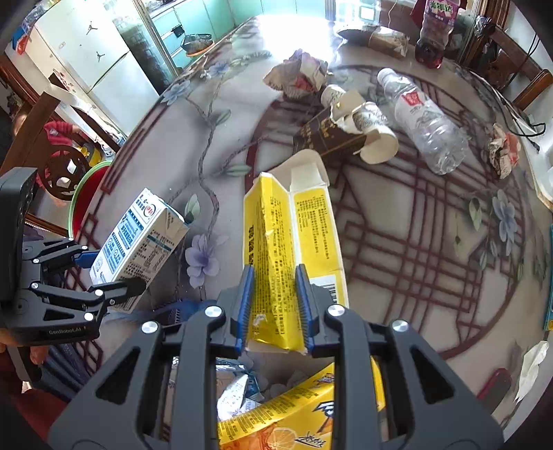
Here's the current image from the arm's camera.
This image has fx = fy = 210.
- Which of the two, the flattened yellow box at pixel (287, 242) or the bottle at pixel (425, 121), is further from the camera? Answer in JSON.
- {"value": "bottle"}
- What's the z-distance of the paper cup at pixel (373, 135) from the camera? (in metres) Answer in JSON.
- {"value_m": 0.161}
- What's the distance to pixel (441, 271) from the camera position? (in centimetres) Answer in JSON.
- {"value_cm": 16.2}
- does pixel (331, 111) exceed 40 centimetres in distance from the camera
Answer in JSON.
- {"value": false}
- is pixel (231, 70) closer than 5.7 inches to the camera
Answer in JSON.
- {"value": false}
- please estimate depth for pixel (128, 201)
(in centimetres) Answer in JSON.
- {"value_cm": 23.9}
